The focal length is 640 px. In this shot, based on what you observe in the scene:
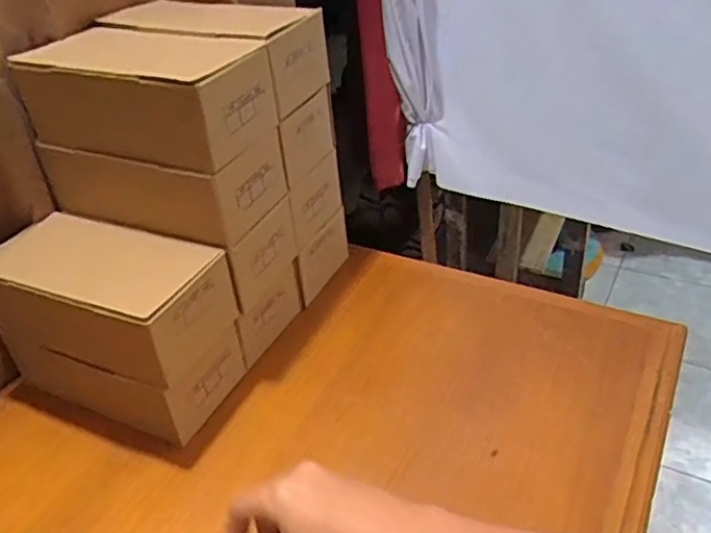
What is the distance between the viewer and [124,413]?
78.7 centimetres

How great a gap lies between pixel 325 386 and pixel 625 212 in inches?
25.38

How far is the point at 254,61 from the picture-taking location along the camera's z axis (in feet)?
2.29

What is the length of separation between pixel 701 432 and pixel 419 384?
115.8 centimetres

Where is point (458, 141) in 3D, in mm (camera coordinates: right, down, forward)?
(208, -253, 1295)

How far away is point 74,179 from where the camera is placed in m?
0.79

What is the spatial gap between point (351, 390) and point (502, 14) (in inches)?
28.06

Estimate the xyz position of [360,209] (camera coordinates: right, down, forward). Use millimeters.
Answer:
(17, -189, 2133)

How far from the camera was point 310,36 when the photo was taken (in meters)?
0.78

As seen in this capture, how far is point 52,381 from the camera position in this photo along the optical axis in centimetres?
81.7

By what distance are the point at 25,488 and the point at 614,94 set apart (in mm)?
1050

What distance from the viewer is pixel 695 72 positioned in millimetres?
800

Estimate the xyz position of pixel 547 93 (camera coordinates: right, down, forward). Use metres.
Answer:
(0.371, -0.335, 1.240)

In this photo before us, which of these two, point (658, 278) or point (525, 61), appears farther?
point (658, 278)

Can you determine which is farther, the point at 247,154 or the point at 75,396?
the point at 75,396

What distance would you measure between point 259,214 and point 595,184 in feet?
2.12

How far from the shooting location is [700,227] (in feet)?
3.57

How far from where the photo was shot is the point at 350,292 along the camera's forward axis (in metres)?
0.95

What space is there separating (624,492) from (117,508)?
555 mm

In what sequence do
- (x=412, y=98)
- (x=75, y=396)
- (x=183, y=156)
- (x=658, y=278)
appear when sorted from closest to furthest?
(x=183, y=156)
(x=75, y=396)
(x=412, y=98)
(x=658, y=278)

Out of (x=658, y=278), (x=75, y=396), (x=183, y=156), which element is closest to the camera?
(x=183, y=156)

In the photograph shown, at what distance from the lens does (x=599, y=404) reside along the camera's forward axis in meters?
0.78
